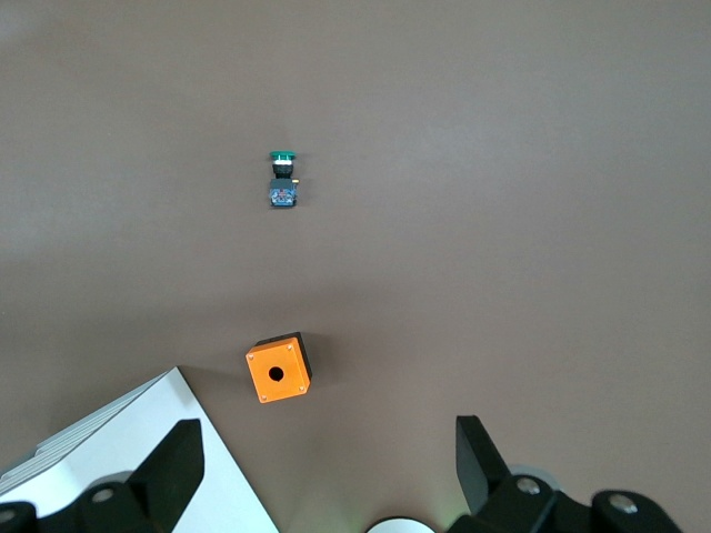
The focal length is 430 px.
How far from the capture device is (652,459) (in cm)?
67.9

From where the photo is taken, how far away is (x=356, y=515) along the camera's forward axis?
0.724 m

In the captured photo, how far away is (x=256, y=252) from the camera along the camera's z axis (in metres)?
0.666

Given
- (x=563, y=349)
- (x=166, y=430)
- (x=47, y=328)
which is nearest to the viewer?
(x=166, y=430)

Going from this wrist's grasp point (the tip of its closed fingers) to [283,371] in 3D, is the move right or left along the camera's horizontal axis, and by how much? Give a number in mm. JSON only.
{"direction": "left", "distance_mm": 98}

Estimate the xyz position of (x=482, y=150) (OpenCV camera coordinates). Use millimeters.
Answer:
(181, -172, 624)

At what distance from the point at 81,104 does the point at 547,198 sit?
2.339 ft

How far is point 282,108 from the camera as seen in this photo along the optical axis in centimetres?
63.1

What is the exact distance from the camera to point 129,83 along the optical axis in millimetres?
638

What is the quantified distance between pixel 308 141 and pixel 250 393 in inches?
16.18

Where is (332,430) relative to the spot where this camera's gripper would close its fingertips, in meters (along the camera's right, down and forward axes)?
(-0.031, 0.206, 0.538)

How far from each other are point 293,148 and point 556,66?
0.391m

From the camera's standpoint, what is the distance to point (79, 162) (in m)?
0.660

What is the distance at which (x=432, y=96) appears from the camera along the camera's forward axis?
2.022 feet

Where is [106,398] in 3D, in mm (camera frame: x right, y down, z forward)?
(-423, 218, 716)

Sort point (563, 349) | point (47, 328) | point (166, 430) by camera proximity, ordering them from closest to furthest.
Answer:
point (166, 430) → point (563, 349) → point (47, 328)

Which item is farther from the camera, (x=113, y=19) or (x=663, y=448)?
(x=663, y=448)

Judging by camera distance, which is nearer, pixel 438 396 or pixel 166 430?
pixel 166 430

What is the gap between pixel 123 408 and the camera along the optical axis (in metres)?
0.544

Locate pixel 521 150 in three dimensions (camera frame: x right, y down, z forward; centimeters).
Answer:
(23.7, -17.1, 62.1)

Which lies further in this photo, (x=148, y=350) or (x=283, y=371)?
(x=148, y=350)

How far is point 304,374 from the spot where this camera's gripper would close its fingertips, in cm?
48.9

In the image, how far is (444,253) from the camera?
2.130ft

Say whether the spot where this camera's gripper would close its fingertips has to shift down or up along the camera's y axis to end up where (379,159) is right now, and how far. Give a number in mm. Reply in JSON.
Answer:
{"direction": "up", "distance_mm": 220}

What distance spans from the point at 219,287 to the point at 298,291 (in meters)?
0.126

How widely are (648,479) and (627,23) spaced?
0.690 meters

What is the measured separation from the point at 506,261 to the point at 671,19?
0.394m
